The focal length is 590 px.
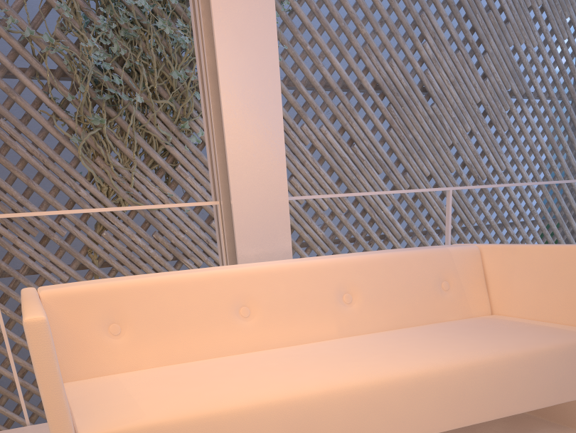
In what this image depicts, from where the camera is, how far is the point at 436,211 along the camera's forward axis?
3.97 m

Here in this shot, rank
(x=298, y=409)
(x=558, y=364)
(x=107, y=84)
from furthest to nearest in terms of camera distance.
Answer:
1. (x=107, y=84)
2. (x=558, y=364)
3. (x=298, y=409)

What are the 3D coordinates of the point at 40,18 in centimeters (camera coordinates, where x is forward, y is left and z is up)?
(296, 102, 74)

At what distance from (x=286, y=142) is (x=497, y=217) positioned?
1710 mm

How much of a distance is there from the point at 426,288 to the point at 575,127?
3773mm

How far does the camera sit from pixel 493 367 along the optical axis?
3.05ft

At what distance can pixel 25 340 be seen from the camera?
2.77 metres

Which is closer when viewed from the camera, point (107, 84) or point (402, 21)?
point (107, 84)

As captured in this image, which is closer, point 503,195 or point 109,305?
point 109,305

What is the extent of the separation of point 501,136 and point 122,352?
3.67 meters

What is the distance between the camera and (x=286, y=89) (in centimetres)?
345

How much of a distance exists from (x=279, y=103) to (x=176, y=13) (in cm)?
177

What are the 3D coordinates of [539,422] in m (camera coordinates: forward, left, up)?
(1.16, -0.53, -0.40)

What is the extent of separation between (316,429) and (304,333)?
0.37m

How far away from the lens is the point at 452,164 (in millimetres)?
4020

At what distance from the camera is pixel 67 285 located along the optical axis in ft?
3.51

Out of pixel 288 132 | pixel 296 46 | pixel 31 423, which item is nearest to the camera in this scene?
pixel 31 423

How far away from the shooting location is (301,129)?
3.51 m

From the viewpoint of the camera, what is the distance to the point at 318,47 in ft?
16.4

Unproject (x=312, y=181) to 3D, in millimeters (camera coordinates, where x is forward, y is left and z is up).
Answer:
(3511, -134, 170)

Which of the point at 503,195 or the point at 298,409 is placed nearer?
the point at 298,409

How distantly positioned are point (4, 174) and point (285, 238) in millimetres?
3086

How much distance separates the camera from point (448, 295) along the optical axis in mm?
1315
